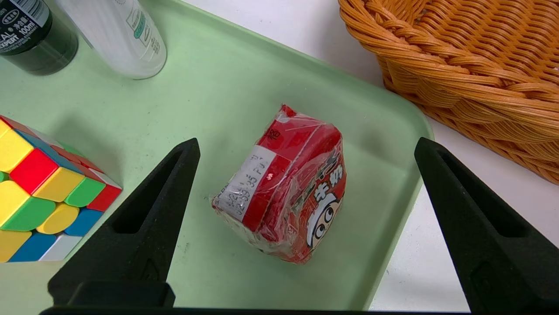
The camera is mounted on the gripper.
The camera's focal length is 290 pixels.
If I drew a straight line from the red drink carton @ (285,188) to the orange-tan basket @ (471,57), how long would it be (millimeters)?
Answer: The red drink carton @ (285,188) and the orange-tan basket @ (471,57) sit about 92 millimeters from each other.
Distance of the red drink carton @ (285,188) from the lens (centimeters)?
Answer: Along the camera's viewing axis, the red drink carton @ (285,188) is 9.2 centimeters out.
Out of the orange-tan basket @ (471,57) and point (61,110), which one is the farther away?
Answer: Of the orange-tan basket @ (471,57) and point (61,110), the camera is farther from point (61,110).
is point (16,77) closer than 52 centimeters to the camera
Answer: Yes.
